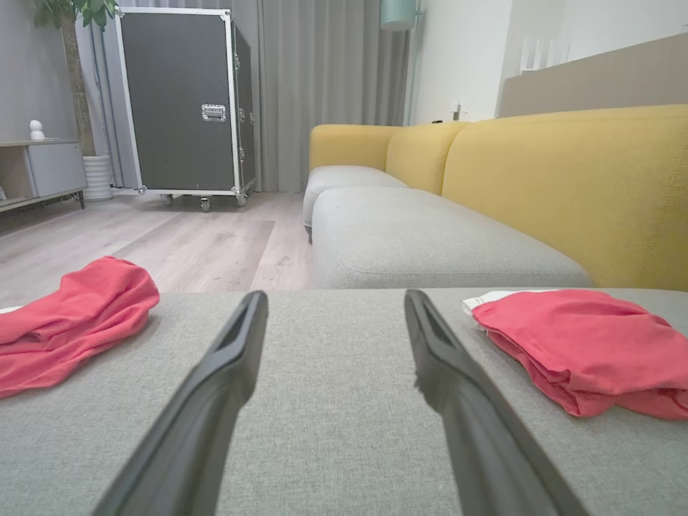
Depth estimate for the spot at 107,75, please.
Around 317.7 cm

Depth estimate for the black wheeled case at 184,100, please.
Around 236.5 cm

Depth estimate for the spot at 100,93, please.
Around 321.2 cm

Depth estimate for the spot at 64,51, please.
Around 253.0 cm

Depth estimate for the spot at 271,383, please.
Around 28.2 cm

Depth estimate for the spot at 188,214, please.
Around 251.2 cm

